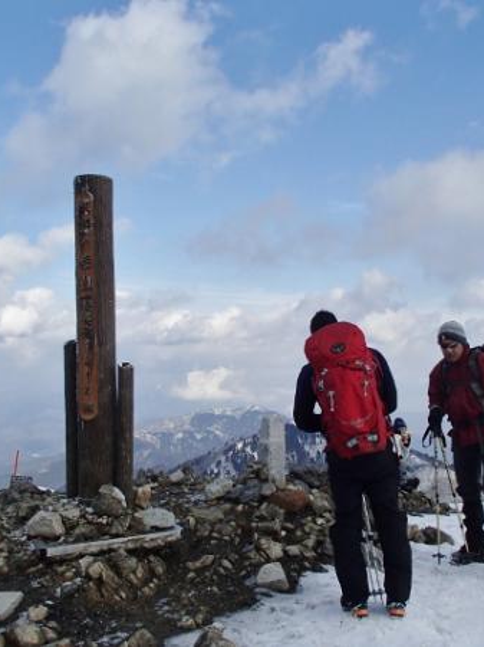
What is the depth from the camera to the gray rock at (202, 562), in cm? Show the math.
Opposite edges: (187, 567), (214, 557)
Physical size across the view ≈ 34.3 cm
Apparent size = √((214 - 187)² + (567 - 557)²) = 29 px
Focal length ≈ 640 px
Depth = focal length · physical size / apparent size = 640 · 34.3 / 29 = 757.0 cm
